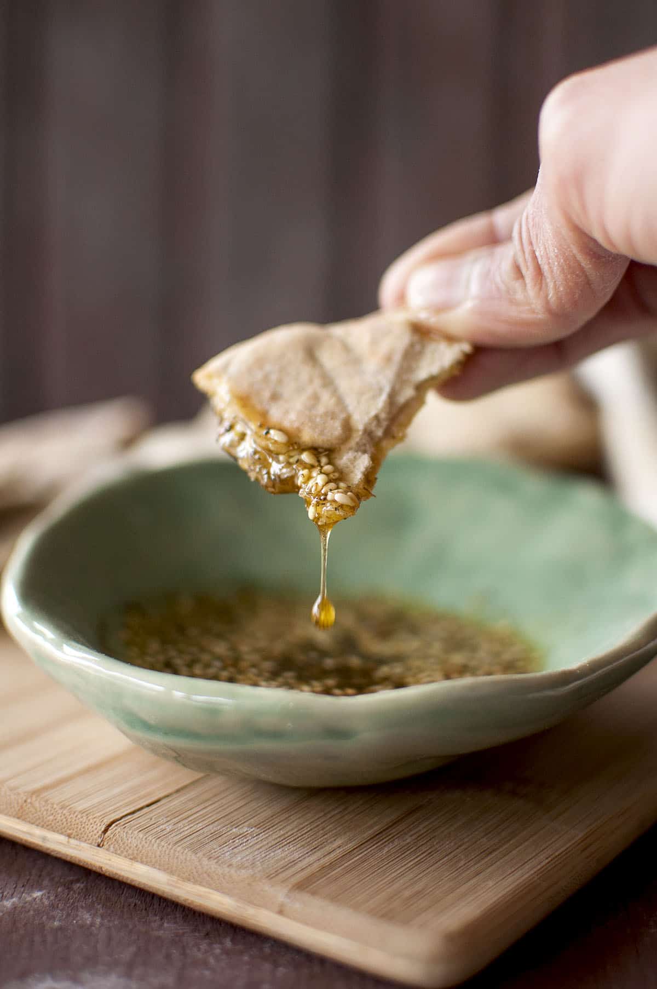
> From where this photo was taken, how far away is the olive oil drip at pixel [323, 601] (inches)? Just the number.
12.3
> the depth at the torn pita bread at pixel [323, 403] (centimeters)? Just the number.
31.2
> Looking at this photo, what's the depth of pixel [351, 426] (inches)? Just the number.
12.2
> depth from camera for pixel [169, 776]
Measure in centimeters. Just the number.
30.5
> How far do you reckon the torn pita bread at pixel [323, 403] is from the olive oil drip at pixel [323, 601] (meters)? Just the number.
0.042
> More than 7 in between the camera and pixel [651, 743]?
yes
